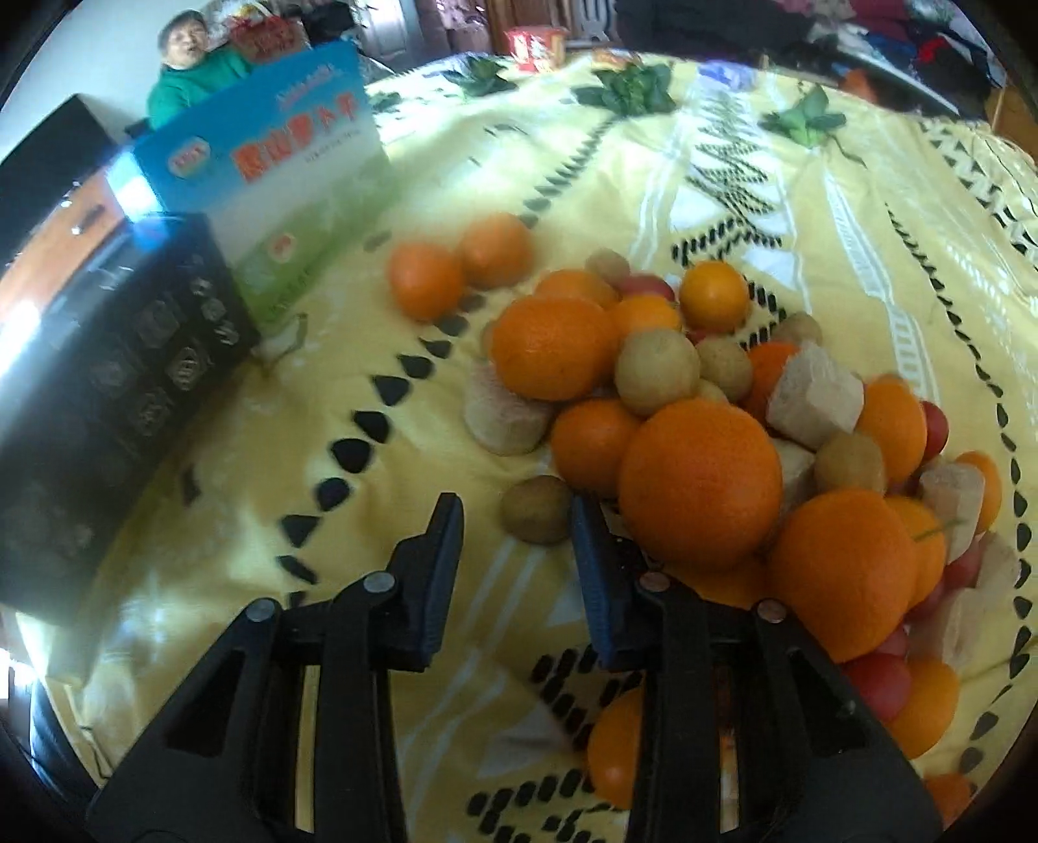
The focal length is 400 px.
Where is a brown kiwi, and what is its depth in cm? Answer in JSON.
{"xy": [537, 510], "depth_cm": 11.4}
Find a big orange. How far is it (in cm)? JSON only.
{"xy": [701, 484], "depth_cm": 7.9}
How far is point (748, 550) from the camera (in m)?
0.075
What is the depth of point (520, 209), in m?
0.226
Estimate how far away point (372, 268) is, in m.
0.216
